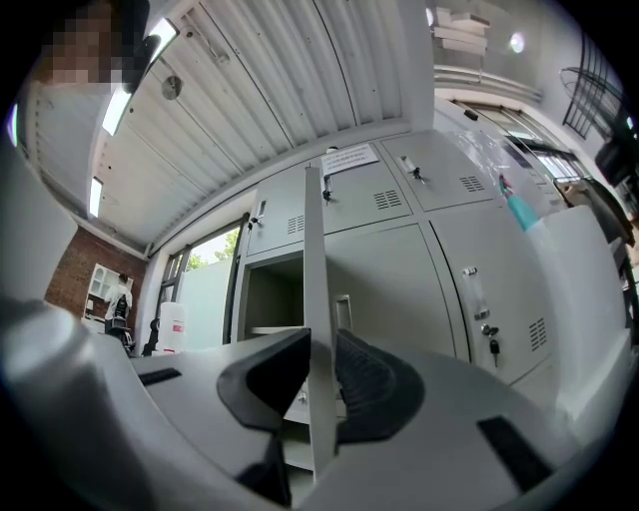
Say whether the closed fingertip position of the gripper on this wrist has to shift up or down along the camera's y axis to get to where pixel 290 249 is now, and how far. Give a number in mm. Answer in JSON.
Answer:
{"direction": "up", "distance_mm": 76}

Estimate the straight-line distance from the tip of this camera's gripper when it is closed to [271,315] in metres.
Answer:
0.529

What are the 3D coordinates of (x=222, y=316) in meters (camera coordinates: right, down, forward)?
(-1.112, 0.660, 1.405)

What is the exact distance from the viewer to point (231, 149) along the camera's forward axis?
4.399 feet

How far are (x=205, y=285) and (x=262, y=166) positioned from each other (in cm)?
172.3

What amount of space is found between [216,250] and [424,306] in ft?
8.111

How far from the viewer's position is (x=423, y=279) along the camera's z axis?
29.1cm

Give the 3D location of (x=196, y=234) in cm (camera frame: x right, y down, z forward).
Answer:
(-216.9, -38.5, 210.2)

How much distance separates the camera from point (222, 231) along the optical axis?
2.040 metres

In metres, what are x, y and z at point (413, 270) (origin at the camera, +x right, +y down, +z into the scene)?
(0.200, 0.032, 0.306)

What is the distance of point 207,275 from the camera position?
1.792 metres

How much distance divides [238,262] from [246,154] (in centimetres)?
126.7

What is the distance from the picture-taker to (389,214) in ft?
1.259

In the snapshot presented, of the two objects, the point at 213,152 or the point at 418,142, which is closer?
the point at 418,142

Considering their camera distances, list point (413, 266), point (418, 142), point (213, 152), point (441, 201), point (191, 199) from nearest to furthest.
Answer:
1. point (413, 266)
2. point (441, 201)
3. point (418, 142)
4. point (213, 152)
5. point (191, 199)

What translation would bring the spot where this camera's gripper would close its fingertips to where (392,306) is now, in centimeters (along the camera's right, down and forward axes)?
(15.3, 5.3, 18.7)

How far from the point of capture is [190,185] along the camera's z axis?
1.602 meters

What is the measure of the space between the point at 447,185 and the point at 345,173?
34.4 centimetres

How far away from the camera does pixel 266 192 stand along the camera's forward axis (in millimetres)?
645

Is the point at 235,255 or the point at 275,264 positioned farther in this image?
the point at 235,255

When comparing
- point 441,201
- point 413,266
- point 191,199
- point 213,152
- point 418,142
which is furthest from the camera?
point 191,199

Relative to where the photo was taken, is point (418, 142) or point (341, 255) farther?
point (418, 142)

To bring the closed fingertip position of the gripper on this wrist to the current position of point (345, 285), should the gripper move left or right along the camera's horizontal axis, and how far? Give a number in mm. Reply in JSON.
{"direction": "right", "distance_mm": 59}

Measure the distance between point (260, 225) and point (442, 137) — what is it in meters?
0.858

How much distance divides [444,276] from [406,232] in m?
0.139

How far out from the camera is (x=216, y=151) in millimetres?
1311

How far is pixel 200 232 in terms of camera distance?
2078mm
